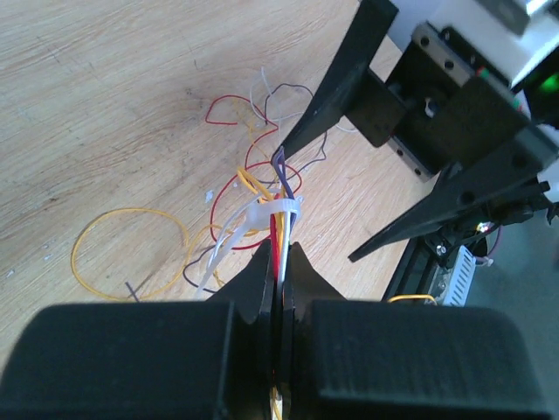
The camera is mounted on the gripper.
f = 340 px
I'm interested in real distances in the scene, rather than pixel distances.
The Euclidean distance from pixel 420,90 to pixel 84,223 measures 29.2 centimetres.
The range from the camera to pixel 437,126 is 21.5 centimetres.
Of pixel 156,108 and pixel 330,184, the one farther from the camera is pixel 330,184.
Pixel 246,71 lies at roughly 45.4 centimetres from the camera.
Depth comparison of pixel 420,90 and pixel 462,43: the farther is pixel 420,90.
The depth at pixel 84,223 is 30.1 centimetres.
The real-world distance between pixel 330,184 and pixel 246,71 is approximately 18.7 centimetres.
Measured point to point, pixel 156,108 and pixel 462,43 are 30.0 centimetres apart.
